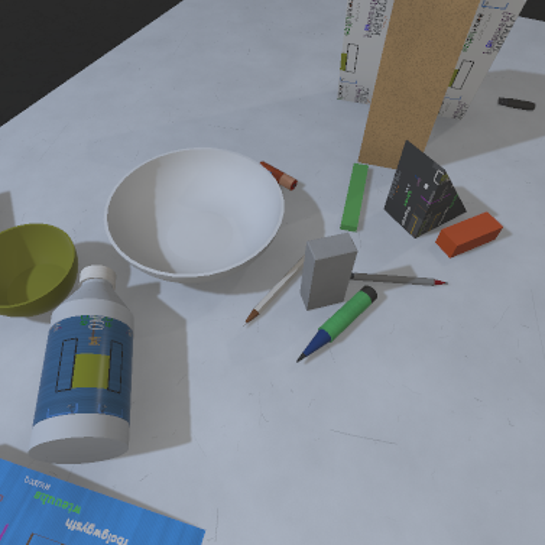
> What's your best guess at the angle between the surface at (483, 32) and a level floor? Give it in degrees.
71°
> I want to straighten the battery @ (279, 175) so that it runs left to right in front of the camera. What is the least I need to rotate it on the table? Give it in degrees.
39°
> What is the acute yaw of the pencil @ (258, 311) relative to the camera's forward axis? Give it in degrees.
36°
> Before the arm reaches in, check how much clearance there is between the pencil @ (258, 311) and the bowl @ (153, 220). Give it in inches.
1.2 inches
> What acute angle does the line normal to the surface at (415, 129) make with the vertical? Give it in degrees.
90°
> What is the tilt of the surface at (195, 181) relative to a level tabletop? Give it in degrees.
43°
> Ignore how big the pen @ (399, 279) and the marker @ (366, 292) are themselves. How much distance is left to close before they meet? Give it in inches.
0.5 inches
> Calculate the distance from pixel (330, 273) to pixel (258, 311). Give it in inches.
3.0 inches
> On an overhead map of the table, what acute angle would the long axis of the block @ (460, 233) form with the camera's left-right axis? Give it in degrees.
26°
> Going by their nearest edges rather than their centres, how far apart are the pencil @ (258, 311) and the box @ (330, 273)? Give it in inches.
0.5 inches
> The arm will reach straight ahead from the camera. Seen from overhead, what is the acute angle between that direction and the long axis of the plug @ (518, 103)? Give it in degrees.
74°
